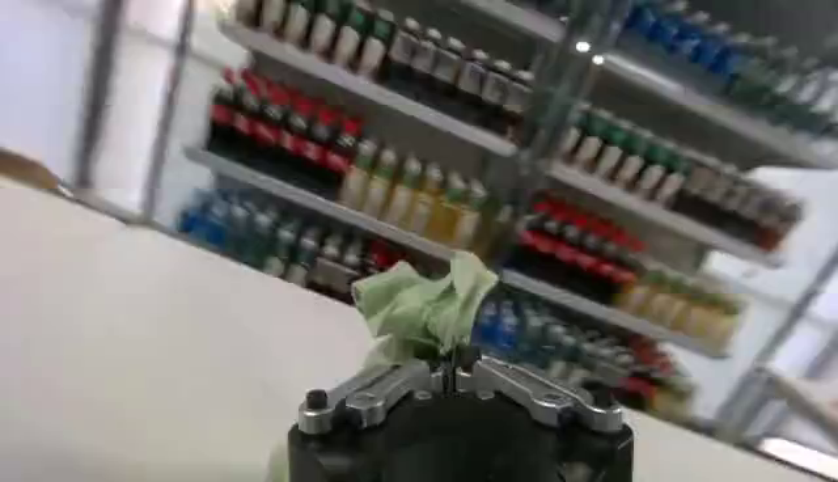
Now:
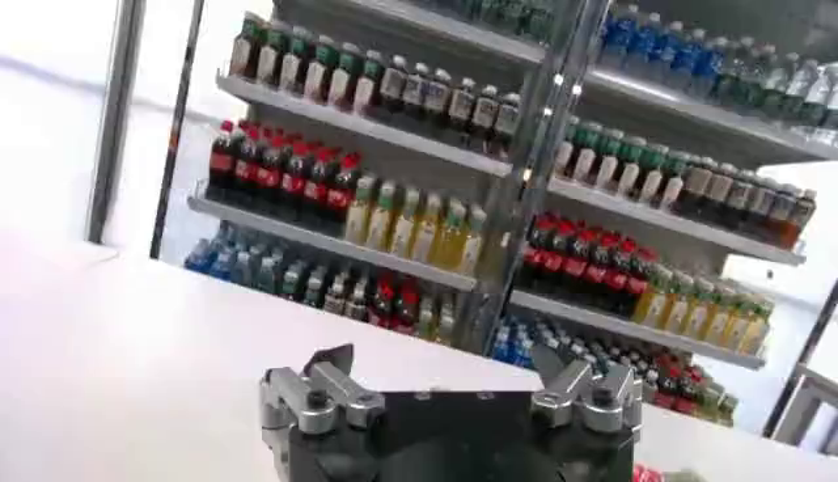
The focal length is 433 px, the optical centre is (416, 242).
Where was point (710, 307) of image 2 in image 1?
[687, 301]
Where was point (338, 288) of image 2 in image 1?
[331, 252]
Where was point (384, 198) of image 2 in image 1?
[384, 166]
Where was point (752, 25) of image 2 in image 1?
[776, 23]
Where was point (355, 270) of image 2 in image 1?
[349, 235]
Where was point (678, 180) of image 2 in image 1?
[677, 176]
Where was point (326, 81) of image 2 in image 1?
[334, 38]
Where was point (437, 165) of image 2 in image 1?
[440, 135]
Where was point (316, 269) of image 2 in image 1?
[310, 229]
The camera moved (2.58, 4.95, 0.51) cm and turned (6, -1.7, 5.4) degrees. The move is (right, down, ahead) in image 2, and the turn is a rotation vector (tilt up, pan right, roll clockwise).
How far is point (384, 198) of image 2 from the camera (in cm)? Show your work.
Match in image 1: (384, 166)
Lens distortion: small
Without the rotation = (384, 166) rotated by (-6, 1.7, -5.4) degrees = (392, 215)
Disparity in y = 215 - 198 = 17 px
Pixels from centre = 215 - 242 = -27 px
Depth = (focal length * move down - pixels from centre * move ahead) / disparity = (433 * 4.95 - (-27) * 0.51) / 17 = (2143.35 - (-13.77)) / 17 = 2157.12 / 17 = 126.9 cm
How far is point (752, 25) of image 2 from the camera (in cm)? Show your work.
Match in image 1: (776, 23)
Lens distortion: small
Without the rotation = (776, 23) rotated by (-6, 1.7, -5.4) degrees = (760, 41)
Disparity in y = 41 - 25 = 16 px
Pixels from centre = 41 - 242 = -201 px
Depth = (focal length * move down - pixels from centre * move ahead) / disparity = (433 * 4.95 - (-201) * 0.51) / 16 = (2143.35 - (-102.51)) / 16 = 2245.86 / 16 = 140.4 cm
